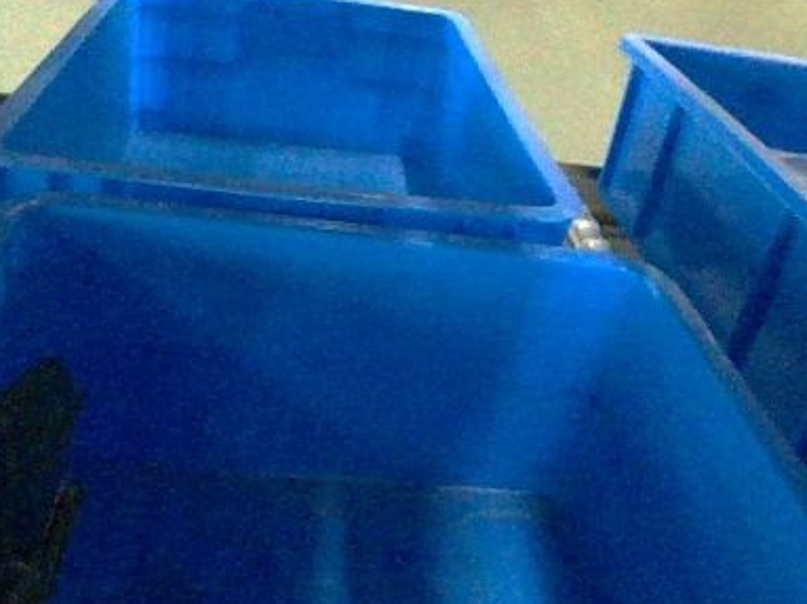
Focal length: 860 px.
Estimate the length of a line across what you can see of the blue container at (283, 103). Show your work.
Real size ≈ 31.9 cm
Edge pixels: (24, 84), (530, 123)
Apparent size = √((530 - 24)² + (123 - 84)²) = 508 px
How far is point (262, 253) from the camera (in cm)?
40.4
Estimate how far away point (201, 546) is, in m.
0.421
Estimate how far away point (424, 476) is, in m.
0.475
